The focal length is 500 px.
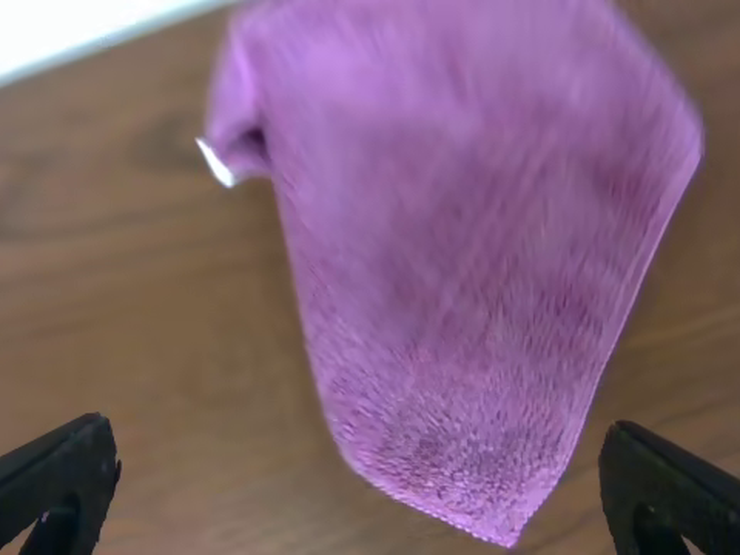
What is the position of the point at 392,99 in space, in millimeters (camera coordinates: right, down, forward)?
(9, -73, 204)

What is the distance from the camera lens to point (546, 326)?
0.187m

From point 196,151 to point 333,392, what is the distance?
13.8cm

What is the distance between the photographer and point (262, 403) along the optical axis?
0.200 m

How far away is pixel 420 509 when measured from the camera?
0.558 ft

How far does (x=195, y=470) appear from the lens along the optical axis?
0.644ft

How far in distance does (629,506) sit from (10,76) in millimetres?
353

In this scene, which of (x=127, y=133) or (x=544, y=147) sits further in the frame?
(x=127, y=133)

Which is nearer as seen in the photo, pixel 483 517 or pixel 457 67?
pixel 483 517

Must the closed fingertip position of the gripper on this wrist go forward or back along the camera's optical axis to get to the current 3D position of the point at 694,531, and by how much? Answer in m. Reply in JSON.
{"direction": "back", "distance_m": 0.022}

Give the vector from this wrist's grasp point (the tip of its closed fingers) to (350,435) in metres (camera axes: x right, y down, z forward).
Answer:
(-0.003, 0.021, 0.082)

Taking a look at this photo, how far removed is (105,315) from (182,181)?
7.2cm

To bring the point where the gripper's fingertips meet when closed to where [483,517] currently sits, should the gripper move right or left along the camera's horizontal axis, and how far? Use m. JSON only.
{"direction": "right", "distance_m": 0.041}

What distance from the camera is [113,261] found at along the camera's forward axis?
0.753 feet

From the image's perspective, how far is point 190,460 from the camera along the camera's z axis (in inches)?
7.78

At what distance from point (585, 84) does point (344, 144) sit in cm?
9.7

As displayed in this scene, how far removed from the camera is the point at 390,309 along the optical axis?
0.190 meters

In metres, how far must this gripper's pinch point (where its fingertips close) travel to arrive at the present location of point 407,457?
0.084

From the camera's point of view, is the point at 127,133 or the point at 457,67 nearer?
the point at 457,67

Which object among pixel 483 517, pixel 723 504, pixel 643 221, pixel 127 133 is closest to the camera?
pixel 723 504

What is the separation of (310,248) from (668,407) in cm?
14.2

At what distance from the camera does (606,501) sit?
0.316ft

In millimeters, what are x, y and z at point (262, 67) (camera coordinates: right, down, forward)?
(-45, -87, 205)

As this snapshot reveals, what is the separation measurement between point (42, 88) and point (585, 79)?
0.912 ft

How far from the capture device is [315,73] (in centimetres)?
20.4

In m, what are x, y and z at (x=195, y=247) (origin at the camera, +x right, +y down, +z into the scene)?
(-0.080, -0.014, 0.225)

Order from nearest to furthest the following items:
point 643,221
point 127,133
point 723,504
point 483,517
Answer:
point 723,504
point 483,517
point 643,221
point 127,133
